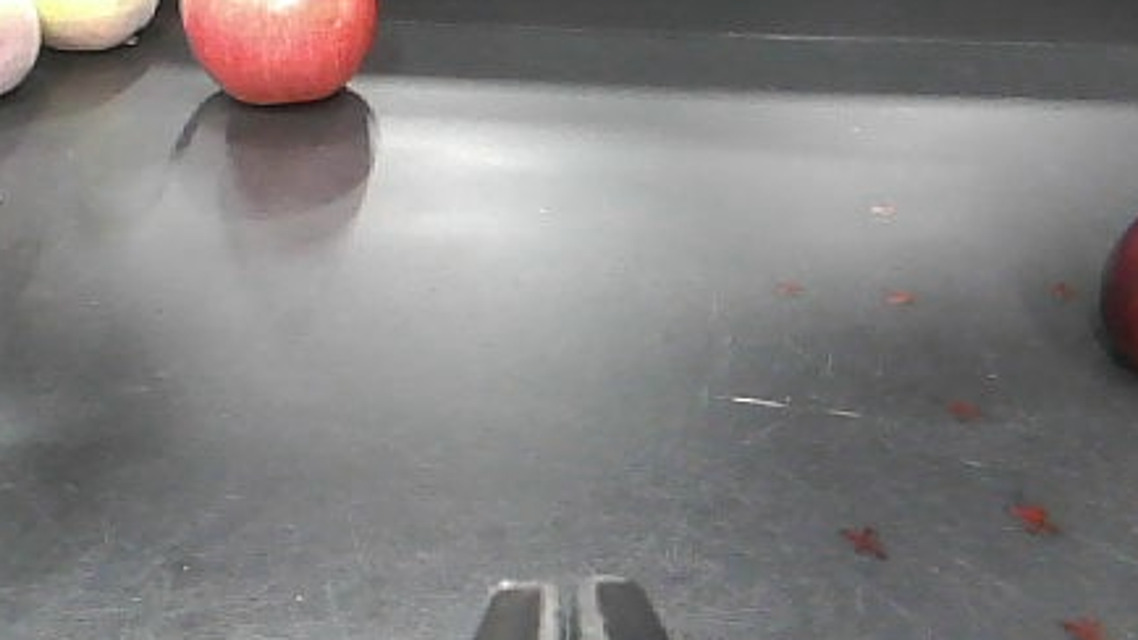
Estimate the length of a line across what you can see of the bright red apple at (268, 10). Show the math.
Actual size ≈ 9.9 cm
Edges: (182, 10), (376, 10)
Size in pixels = 376 - 182 = 194 px
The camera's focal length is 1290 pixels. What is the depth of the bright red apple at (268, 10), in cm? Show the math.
Distance from the camera = focal length · actual size / size in pixels = 1290 · 9.9 / 194 = 65.8 cm
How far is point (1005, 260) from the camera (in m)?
0.605
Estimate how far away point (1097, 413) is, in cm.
51.4
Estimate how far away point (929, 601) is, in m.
0.429
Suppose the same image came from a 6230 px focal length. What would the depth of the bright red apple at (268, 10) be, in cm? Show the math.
Distance from the camera = focal length · actual size / size in pixels = 6230 · 9.9 / 194 = 317.9 cm
